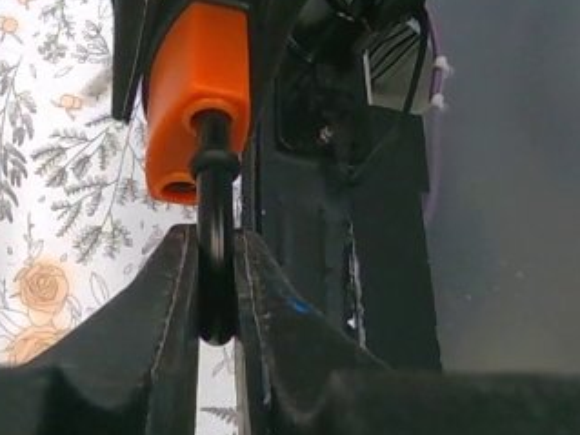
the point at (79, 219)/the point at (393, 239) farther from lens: The point at (393, 239)
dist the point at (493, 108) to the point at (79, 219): 33.9 cm
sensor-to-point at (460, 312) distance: 48.5 cm
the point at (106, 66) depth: 45.2 cm
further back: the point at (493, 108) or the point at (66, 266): The point at (493, 108)
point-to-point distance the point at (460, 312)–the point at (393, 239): 6.4 cm
